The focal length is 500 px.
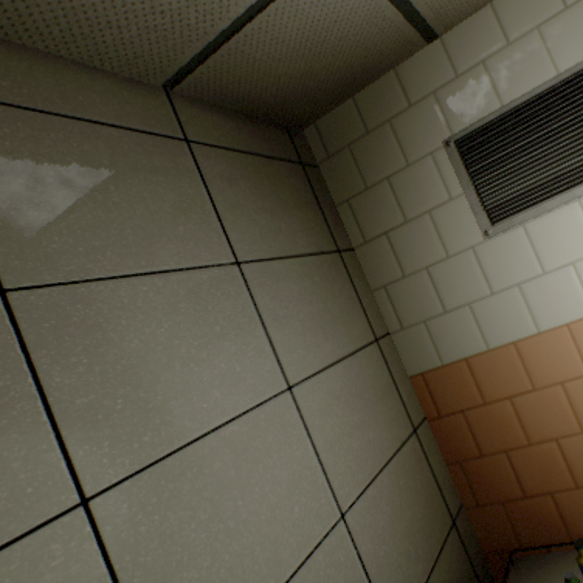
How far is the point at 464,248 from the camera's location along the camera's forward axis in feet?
7.70

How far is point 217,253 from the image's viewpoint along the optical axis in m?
1.76

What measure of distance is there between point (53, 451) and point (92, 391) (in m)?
0.16

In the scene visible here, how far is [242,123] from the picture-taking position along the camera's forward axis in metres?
2.25

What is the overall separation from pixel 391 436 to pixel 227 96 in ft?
5.34

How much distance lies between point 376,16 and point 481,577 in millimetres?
2602

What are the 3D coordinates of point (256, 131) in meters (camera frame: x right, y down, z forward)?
(-0.15, -0.73, 2.32)

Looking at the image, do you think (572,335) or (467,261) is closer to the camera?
(572,335)

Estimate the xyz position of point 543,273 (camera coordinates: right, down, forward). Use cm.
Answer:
(116, -8, 217)

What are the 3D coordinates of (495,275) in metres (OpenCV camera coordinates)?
(0.98, -0.08, 2.28)

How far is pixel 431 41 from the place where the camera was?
2301 mm

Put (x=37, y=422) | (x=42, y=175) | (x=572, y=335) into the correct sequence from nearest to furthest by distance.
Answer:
(x=37, y=422) < (x=42, y=175) < (x=572, y=335)

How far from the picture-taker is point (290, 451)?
1.65 meters

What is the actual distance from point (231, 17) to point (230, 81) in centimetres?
36

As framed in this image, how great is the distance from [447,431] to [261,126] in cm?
179

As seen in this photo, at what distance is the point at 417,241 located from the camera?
2.47 metres

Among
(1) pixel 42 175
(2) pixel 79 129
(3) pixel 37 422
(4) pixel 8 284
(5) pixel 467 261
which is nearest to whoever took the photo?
(3) pixel 37 422

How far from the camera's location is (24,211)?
49.9 inches

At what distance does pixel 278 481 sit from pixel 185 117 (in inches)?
53.2

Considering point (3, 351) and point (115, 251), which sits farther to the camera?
point (115, 251)

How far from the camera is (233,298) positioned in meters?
1.73

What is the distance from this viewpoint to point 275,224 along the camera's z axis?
213 centimetres

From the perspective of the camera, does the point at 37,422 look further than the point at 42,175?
No
